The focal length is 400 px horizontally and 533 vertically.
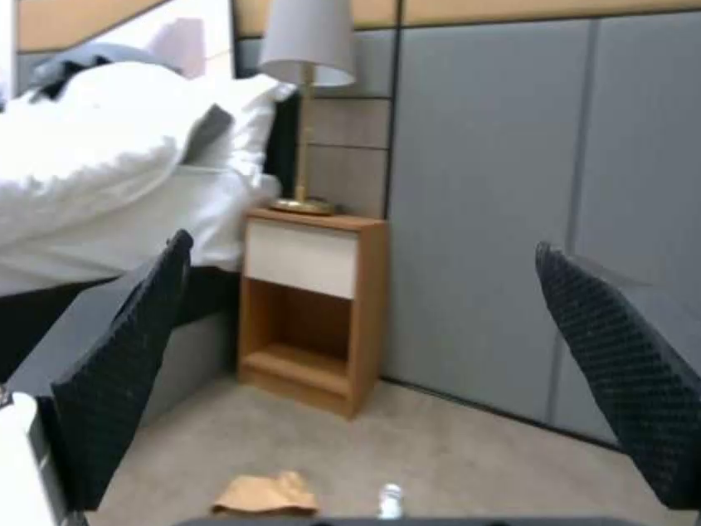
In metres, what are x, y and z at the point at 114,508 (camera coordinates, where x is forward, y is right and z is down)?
(0.685, -0.412, 0.320)

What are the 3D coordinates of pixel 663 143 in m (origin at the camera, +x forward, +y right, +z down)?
(1.049, 0.790, -0.226)

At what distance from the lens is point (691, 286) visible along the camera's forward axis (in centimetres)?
104.7

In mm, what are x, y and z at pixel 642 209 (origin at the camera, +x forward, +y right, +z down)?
(1075, 757, -104)

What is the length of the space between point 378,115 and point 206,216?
59.1 cm

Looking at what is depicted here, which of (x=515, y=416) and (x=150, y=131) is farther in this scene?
(x=515, y=416)

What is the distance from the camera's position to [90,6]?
1.713m

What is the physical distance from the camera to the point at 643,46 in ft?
3.444

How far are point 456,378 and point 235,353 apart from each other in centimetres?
71.1

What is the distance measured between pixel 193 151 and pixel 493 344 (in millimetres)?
994

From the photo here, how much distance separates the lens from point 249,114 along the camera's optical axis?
129.0 cm

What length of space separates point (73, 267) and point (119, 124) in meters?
0.247

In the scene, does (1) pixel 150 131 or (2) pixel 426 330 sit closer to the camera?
(1) pixel 150 131

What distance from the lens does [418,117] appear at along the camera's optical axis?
4.166ft

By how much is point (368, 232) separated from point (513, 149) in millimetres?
460

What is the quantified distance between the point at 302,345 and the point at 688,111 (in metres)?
1.159

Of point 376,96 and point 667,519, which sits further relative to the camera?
point 376,96

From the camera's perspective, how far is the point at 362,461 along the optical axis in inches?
36.39

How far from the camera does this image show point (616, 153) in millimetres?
1088

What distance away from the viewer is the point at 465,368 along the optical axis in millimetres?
1278

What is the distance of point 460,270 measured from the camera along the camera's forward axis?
4.143 ft
